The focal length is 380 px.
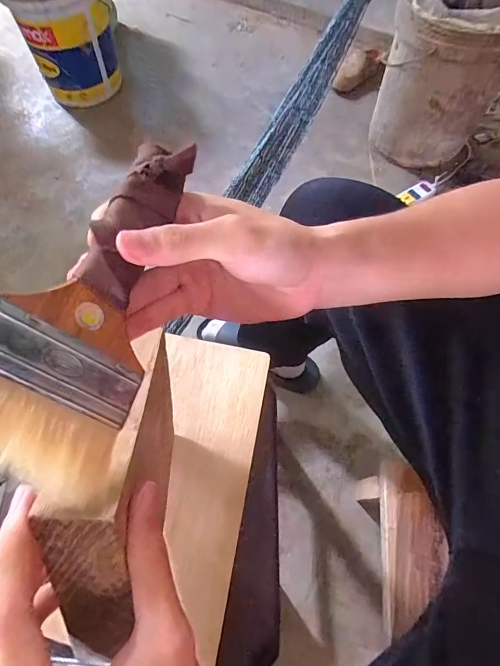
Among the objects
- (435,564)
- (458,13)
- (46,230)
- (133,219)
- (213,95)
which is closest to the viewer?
(133,219)

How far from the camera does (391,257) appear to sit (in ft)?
0.860

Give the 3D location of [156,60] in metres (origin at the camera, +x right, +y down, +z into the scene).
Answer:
(-0.327, -0.953, 1.288)

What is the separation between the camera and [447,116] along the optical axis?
988 mm

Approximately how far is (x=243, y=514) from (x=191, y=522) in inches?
1.78

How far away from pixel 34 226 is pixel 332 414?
0.956m

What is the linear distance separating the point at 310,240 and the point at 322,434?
2.166ft

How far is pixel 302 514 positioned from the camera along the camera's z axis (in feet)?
2.484

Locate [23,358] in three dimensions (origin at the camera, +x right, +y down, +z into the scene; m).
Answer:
(-0.090, 0.010, 0.144)

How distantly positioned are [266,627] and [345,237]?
0.306 metres

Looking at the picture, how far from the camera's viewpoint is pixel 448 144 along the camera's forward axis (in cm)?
107.5

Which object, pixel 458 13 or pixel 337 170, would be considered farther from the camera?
pixel 337 170

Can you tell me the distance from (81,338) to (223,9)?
6.166 feet

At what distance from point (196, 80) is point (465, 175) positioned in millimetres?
939

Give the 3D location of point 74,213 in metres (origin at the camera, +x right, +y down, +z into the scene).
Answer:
(-0.519, -0.352, 1.074)

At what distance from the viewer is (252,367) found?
38.3 cm

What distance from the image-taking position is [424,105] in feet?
3.145

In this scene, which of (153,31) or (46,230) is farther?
(153,31)

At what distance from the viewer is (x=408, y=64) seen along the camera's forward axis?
91.5 cm

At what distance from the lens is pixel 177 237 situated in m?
0.184

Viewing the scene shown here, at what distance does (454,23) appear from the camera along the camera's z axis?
0.818m

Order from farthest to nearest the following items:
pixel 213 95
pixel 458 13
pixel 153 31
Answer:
pixel 153 31, pixel 213 95, pixel 458 13
